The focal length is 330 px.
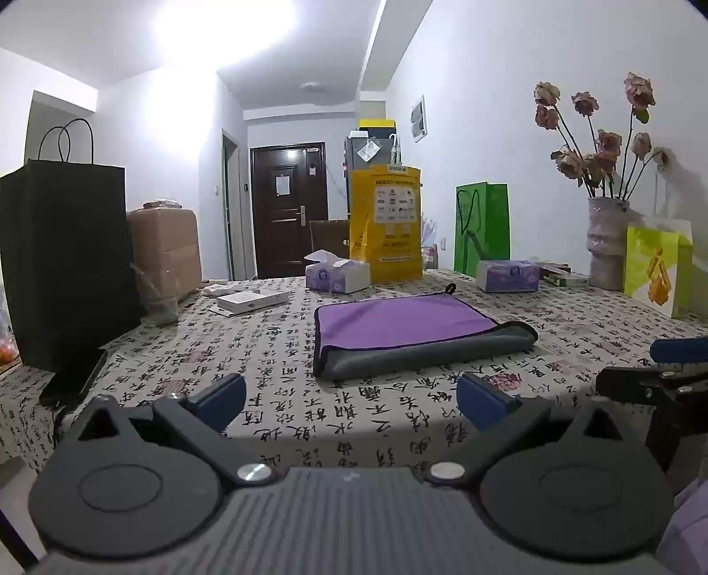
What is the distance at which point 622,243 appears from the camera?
23.67 inches

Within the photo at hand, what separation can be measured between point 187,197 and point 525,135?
107.77 inches

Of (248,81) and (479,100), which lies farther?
(248,81)

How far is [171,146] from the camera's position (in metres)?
2.56

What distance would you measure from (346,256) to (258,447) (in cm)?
132.3

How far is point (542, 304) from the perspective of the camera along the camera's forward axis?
0.58 metres

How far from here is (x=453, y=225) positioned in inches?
80.51

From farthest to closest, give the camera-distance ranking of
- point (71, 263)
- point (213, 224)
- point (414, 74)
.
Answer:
1. point (213, 224)
2. point (414, 74)
3. point (71, 263)

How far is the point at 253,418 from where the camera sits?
0.28 meters

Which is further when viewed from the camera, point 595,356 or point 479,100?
point 479,100

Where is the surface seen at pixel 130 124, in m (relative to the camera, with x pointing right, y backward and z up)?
(-2.233, -2.433, 1.718)

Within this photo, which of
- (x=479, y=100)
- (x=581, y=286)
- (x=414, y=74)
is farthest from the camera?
(x=414, y=74)

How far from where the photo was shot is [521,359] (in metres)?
0.36

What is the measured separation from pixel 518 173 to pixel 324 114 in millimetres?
4101

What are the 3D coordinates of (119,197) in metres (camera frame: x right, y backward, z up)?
(-0.438, -0.489, 0.183)

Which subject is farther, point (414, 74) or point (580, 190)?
point (414, 74)

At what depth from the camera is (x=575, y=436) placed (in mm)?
61

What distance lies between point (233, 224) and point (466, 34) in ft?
11.83

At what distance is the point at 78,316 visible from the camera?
0.39 meters

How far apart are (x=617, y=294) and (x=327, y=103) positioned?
4.74m

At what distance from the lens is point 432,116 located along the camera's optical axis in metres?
2.14

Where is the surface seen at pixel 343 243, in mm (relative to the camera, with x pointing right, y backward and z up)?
(-41, -1532, 240)

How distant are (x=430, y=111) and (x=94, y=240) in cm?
237.8
